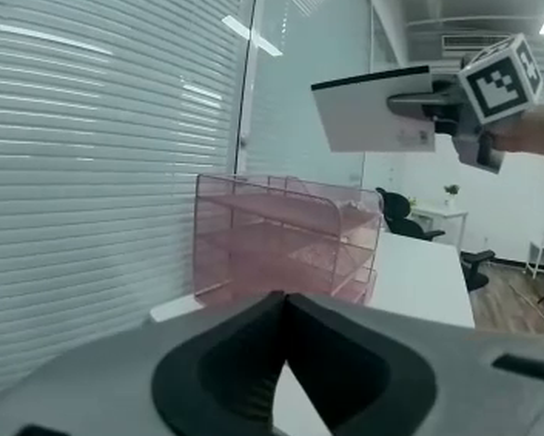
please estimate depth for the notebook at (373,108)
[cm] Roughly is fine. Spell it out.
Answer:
twenty-nine centimetres
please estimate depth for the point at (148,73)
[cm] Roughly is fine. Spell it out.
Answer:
thirty-six centimetres
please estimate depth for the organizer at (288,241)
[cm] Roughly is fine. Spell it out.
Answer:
thirty-four centimetres
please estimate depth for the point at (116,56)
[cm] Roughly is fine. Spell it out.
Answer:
thirty centimetres
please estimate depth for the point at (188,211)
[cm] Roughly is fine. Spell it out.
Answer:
fifty centimetres
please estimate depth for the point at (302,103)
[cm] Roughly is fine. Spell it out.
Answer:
seventy-five centimetres
